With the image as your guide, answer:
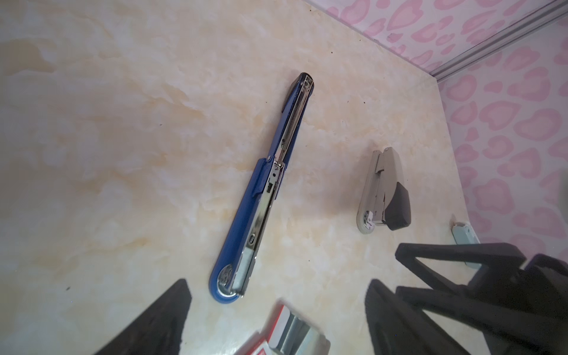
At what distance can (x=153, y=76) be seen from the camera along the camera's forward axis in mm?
209

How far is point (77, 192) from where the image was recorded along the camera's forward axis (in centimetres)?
16.3

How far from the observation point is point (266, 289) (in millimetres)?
227

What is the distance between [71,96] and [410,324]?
27.1 centimetres

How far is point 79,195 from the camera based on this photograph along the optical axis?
163 millimetres

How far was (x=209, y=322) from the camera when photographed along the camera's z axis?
7.59 inches

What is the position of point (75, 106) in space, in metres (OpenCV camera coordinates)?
(-0.175, -0.058, 0.173)

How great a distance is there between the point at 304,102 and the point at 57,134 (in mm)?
256

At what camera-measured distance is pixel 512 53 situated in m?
0.525

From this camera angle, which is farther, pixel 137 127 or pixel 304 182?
pixel 304 182

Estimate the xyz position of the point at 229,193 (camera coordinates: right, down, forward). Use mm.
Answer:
(-54, 18, 226)

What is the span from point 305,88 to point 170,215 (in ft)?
0.742

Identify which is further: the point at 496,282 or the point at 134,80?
the point at 134,80

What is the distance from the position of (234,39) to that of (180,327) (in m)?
0.298

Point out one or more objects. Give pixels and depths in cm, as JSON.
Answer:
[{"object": "grey stapler", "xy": [384, 197], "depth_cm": 31.6}]

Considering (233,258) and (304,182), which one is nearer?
(233,258)

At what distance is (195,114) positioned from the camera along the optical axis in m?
0.224

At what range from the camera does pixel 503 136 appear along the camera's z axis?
1.765 feet
